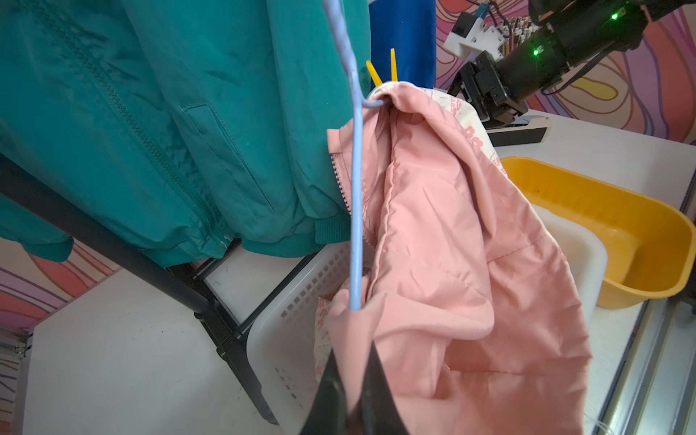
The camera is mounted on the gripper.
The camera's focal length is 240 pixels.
Measure the straight-line distance from the point at [148, 356] to the pink jacket at pixel [451, 264]. Measure in centimetres. Close to 48.9 centimetres.
At what distance from the camera does the point at [485, 175] appear in centimetres? 18.1 centimetres or so.
Along the viewing direction, how far away is the pink jacket at pixel [451, 264] in centimetres? Roughly 14.3 centimetres.
Given the point at [148, 356] and the point at [277, 408], return the one closer to the camera. That's the point at [277, 408].
What's the distance to the point at [125, 30] from the camera position in centimetres? About 18.2 centimetres from the camera.
